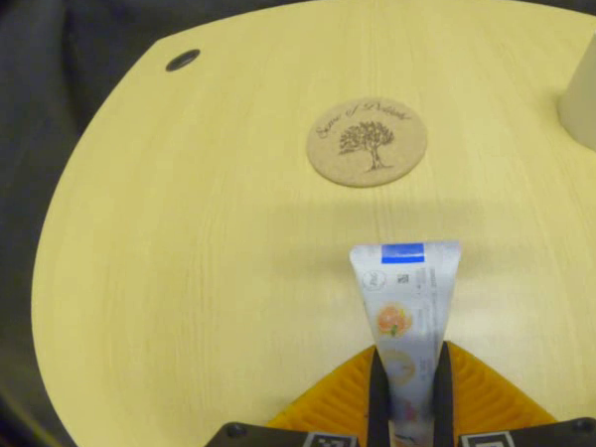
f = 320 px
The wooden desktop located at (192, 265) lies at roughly 24.5 centimetres from the camera.
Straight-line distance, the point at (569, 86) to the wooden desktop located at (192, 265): 36.9 centimetres.
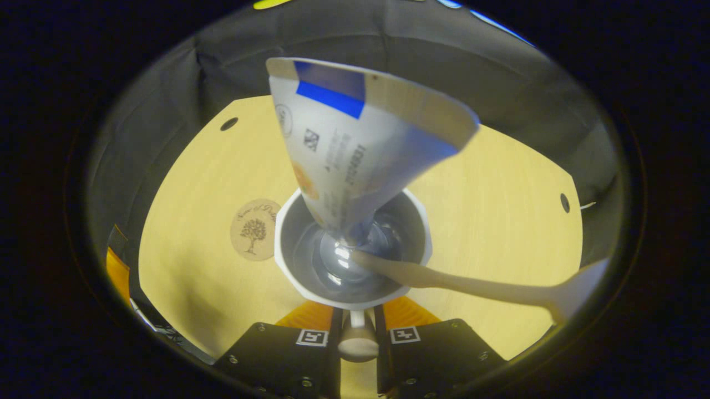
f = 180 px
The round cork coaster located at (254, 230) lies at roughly 24.3 centimetres from the camera.
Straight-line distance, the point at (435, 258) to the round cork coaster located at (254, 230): 26.6 centimetres.
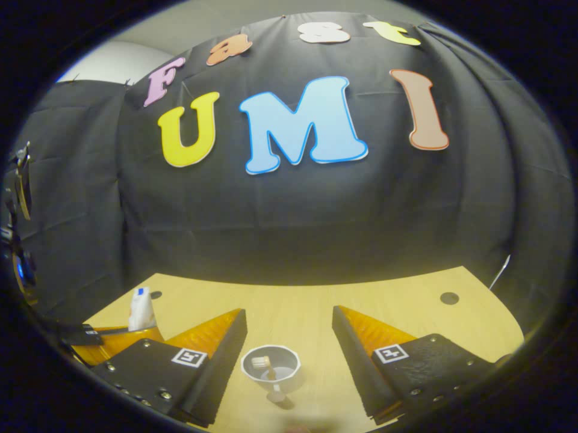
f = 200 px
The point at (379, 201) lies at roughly 51.1 centimetres from the camera.
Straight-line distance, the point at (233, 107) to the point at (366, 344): 75.1 centimetres.
